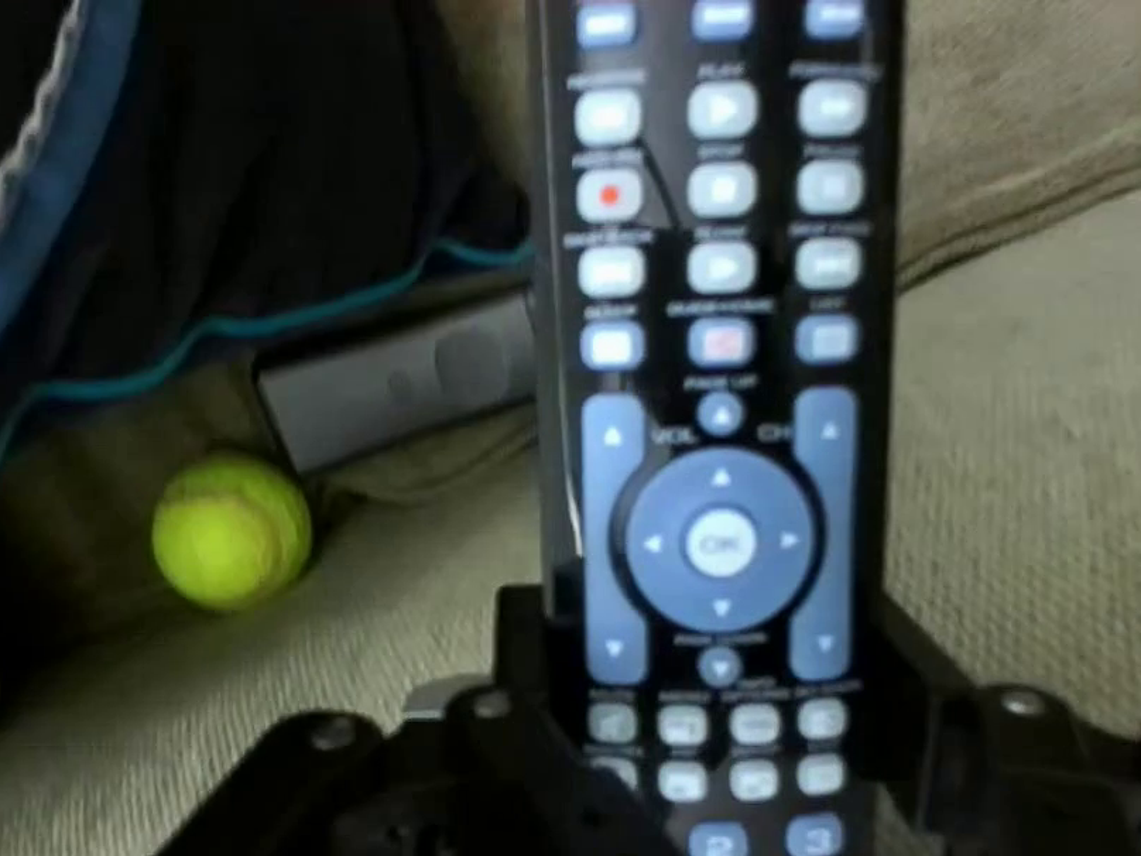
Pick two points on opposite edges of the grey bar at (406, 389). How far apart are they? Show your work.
Physical span ~ 4.5 cm
Edge pixels: (388, 330), (419, 432)
Span in the image = sqrt((419 - 388)**2 + (432 - 330)**2) = 107 px
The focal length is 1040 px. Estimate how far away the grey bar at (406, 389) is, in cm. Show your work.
Depth = focal length * physical span / span in the image = 1040 * 4.5 / 107 = 43.7 cm
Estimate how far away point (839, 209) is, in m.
0.133
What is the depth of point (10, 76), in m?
0.226
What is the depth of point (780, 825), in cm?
15.1
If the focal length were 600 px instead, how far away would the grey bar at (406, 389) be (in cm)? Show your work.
Depth = focal length * physical span / span in the image = 600 * 4.5 / 107 = 25.2 cm
